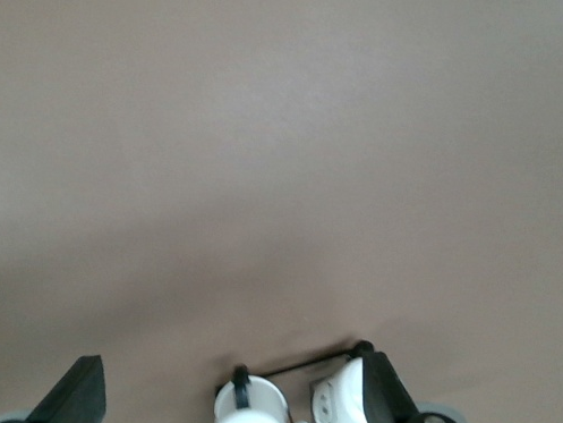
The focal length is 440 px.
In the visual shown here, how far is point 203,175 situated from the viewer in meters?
0.596

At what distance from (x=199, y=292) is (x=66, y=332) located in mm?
200

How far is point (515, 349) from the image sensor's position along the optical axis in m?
0.676

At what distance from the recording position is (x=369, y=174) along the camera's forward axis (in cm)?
61.6

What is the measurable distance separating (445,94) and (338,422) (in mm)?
449

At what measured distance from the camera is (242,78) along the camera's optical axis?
58.1 centimetres

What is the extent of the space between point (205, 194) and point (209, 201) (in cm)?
1.0

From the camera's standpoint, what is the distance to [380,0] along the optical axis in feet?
1.901

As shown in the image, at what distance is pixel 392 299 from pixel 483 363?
17.7 cm

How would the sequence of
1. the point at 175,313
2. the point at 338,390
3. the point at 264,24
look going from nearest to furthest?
the point at 338,390 → the point at 264,24 → the point at 175,313

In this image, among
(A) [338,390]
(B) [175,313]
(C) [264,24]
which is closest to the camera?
(A) [338,390]

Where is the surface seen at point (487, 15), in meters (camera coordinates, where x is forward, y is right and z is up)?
(0.595, 0.279, 0.266)

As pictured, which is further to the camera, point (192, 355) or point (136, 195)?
point (192, 355)

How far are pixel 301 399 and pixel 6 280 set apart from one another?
45.8cm

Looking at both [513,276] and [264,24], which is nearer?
[264,24]

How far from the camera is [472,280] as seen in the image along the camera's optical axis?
65.3 centimetres

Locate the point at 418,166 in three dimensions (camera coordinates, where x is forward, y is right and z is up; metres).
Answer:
(0.620, 0.191, 0.064)

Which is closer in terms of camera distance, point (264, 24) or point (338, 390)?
point (338, 390)

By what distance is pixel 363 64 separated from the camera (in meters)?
0.591

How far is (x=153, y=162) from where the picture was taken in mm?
588

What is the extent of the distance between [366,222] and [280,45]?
0.270 meters

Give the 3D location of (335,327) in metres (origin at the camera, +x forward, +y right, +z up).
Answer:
(0.647, 0.079, -0.168)

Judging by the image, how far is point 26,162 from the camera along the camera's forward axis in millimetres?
573
